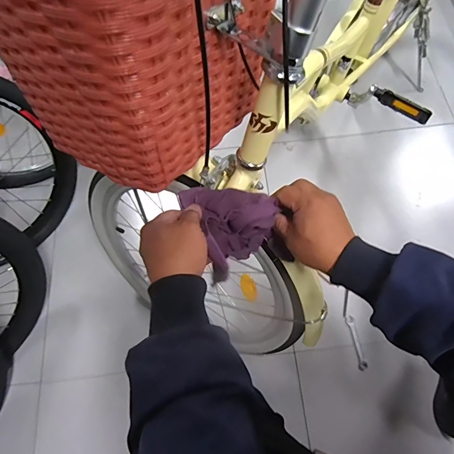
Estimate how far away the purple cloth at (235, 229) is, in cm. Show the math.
Endpoints: (180, 207), (287, 207)
True span ≈ 13.8 cm
Span in the image = 287 − 180 = 107 px
Focal length ≈ 360 px
Distance from the camera = focal length × true span / span in the image = 360 × 13.8 / 107 = 46.4 cm
